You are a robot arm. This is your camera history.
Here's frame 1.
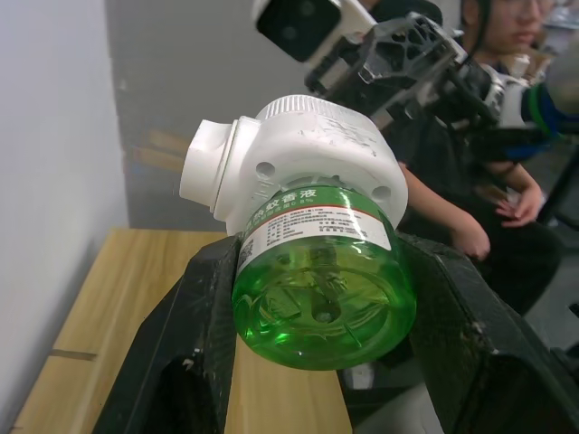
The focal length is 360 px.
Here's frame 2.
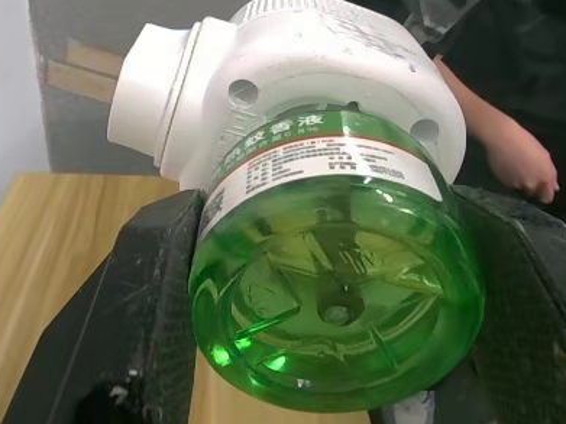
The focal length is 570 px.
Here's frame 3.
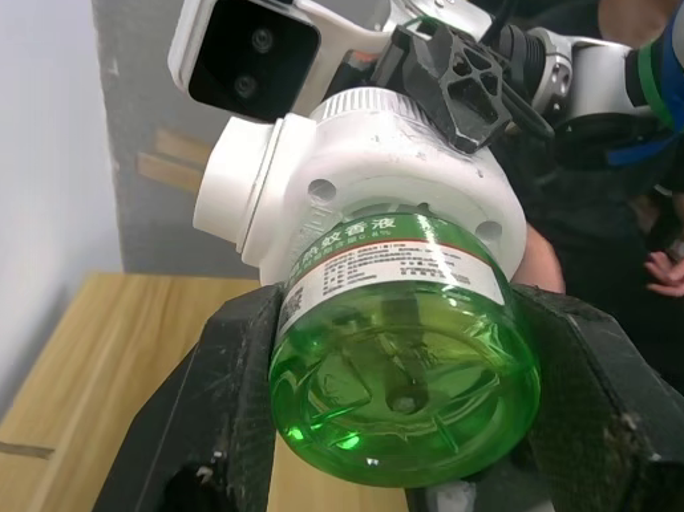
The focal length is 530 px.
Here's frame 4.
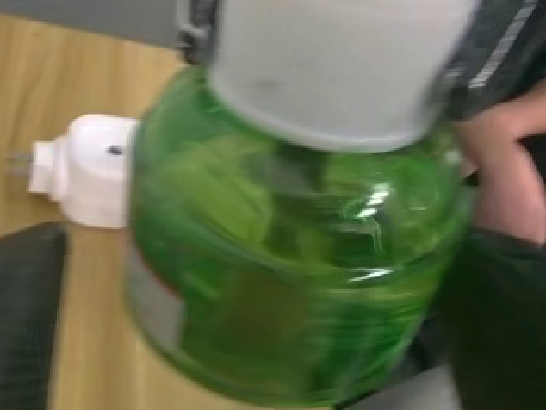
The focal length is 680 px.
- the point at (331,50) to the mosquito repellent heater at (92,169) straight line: 320 mm
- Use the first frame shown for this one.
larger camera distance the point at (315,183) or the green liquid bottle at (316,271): the point at (315,183)
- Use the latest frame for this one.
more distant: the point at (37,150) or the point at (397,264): the point at (37,150)
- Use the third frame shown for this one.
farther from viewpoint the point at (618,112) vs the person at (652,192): the person at (652,192)
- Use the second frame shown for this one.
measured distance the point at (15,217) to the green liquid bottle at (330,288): 494 mm
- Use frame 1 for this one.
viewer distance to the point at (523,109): 274 mm
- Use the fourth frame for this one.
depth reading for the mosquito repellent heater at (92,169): 366 mm
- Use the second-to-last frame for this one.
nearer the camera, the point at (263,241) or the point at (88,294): the point at (263,241)
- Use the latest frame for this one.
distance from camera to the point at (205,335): 90 mm
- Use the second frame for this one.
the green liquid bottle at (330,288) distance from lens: 82 mm
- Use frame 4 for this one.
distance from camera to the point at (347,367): 93 mm
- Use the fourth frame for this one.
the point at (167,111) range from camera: 81 mm
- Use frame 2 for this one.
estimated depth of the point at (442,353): 85 mm
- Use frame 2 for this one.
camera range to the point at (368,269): 80 mm
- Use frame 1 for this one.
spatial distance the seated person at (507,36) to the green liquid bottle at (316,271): 1110 mm
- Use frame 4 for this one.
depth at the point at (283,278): 80 mm
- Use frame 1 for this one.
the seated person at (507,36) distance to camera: 902 mm
